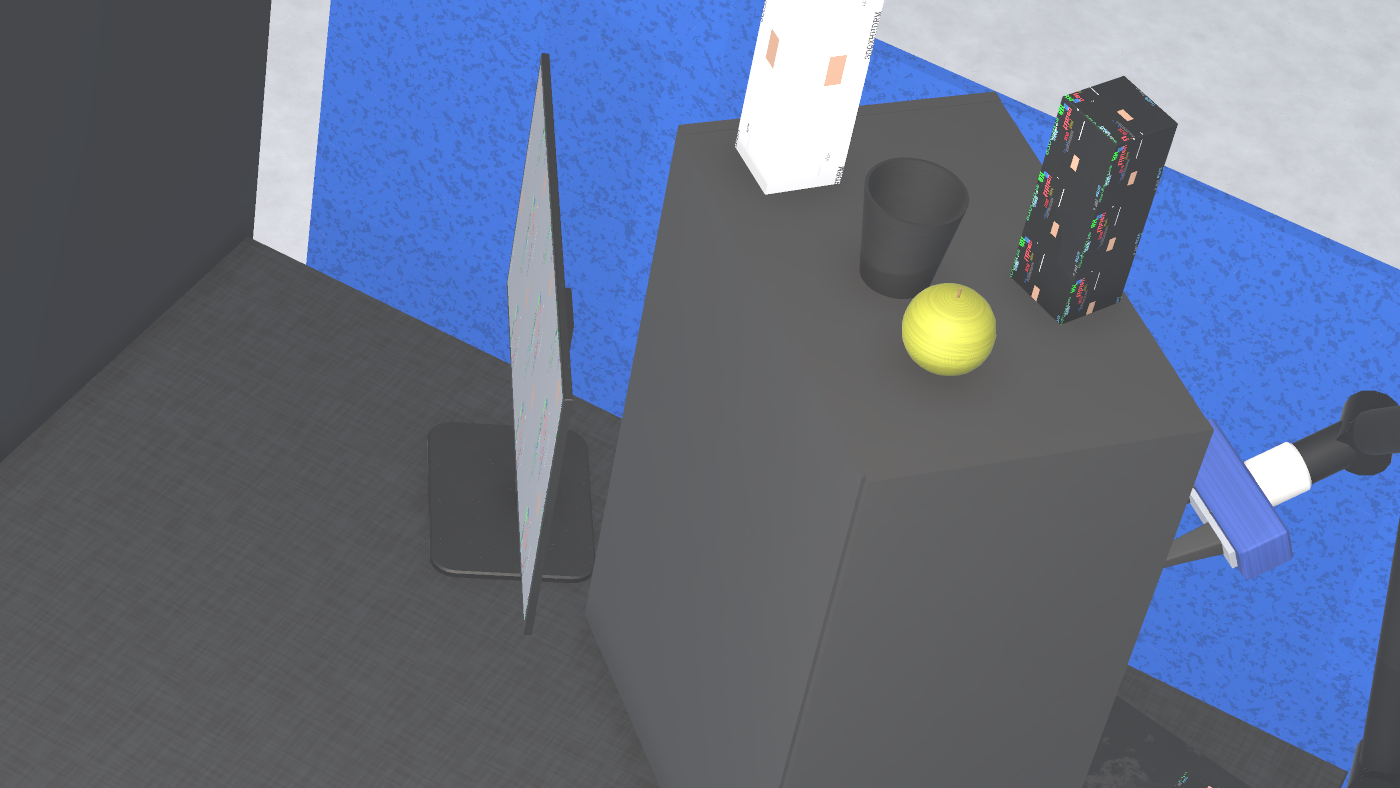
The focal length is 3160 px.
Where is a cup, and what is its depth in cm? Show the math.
Pixel: (908, 224)
Edges: (870, 287), (931, 162)
Apparent size = sqrt((931 - 870)**2 + (287 - 162)**2) = 139 px
Actual size ~ 11.6 cm
Depth = focal length * actual size / apparent size = 3160 * 11.6 / 139 = 263.7 cm
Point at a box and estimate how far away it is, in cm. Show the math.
Pixel: (1092, 198)
Edges: (1052, 317), (1129, 81)
Apparent size = sqrt((1129 - 1052)**2 + (317 - 81)**2) = 248 px
Actual size ~ 21.3 cm
Depth = focal length * actual size / apparent size = 3160 * 21.3 / 248 = 271.4 cm
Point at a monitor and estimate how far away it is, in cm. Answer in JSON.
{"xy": [523, 458], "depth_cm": 314.6}
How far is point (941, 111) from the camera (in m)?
2.852
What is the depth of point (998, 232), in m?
2.738
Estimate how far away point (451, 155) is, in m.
3.558
